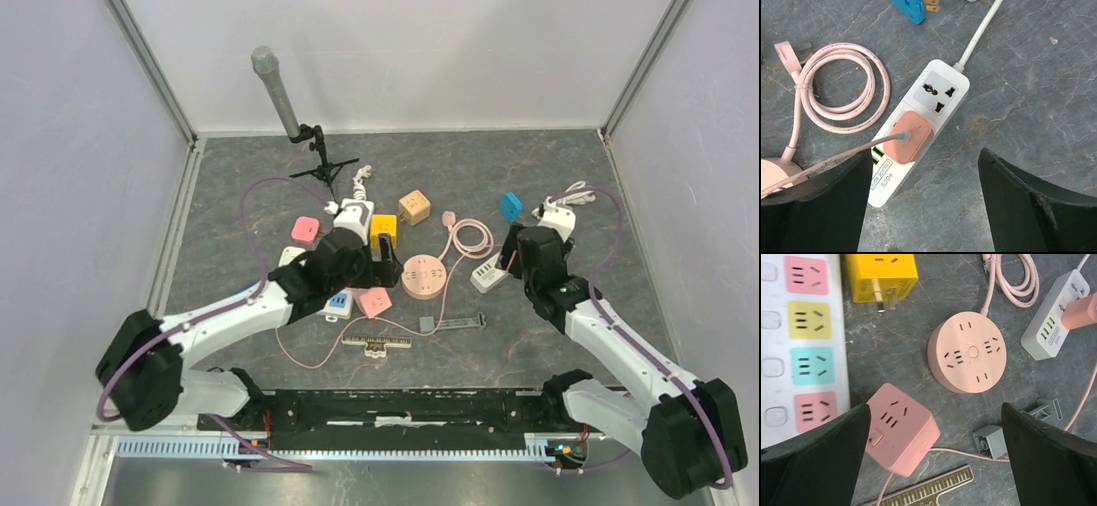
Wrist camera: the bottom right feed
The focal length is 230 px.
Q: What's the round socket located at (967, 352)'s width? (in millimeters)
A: Around 104 mm.
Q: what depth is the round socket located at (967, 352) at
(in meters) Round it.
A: Around 0.27 m.
